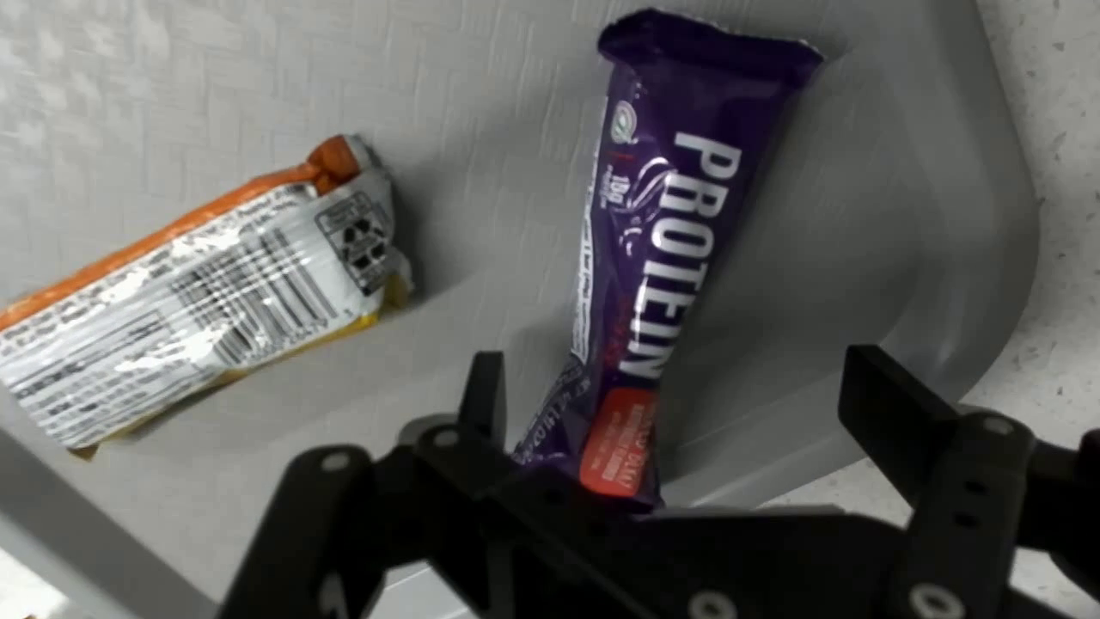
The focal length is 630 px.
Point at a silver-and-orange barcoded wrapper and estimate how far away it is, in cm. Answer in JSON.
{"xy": [216, 296], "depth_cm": 14.8}
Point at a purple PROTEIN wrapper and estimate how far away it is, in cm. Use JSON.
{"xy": [675, 245], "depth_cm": 14.3}
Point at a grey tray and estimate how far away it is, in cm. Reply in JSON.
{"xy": [490, 146], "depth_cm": 15.9}
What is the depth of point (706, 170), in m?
0.140
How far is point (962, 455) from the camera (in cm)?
9.9
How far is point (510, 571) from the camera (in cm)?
9.2
